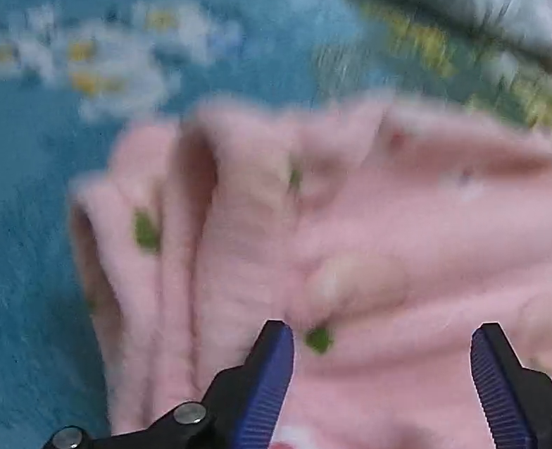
Operator: Judge whether the folded pink fleece garment located at 371,256 lies more than 100 millimetres away from the camera.
Robot: Yes
Operator: Judge whether the surface at 498,253 lies more than 330 millimetres away from the camera.
Robot: No
Operator: Judge whether the surface at 39,177 lies more than 500 millimetres away from the camera.
Robot: No
Operator: Judge whether the surface at 403,362 lies more than 74 millimetres away from the camera.
Robot: Yes
Operator: Judge whether the surface at 9,139 lies more than 400 millimetres away from the camera.
Robot: No
Operator: Judge whether the surface at 415,194 lies more than 240 millimetres away from the camera.
Robot: No
Operator: What's the camera's distance to the surface at 287,332? Reply in plain English.
Robot: The distance between the lens and the surface at 287,332 is 112 millimetres.
